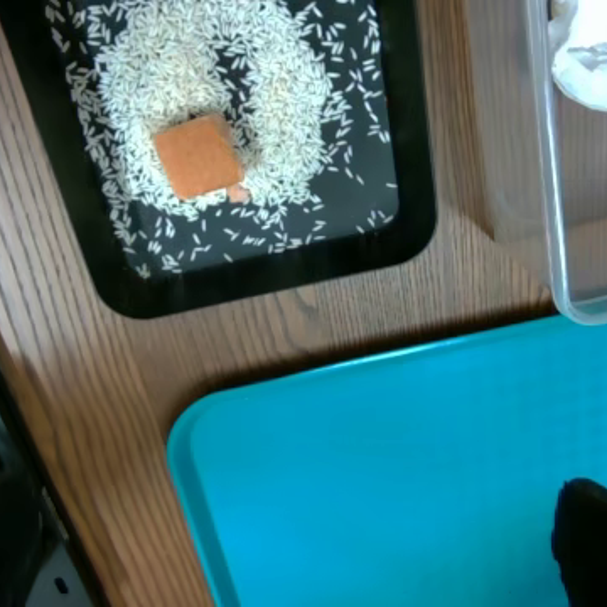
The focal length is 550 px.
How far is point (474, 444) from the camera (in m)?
0.397
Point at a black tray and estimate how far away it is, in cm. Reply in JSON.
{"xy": [169, 294], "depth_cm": 32.5}
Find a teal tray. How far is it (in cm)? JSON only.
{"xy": [371, 471], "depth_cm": 39.6}
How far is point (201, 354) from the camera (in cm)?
35.3
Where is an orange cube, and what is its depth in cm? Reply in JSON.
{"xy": [196, 150], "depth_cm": 28.0}
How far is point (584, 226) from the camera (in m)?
0.348
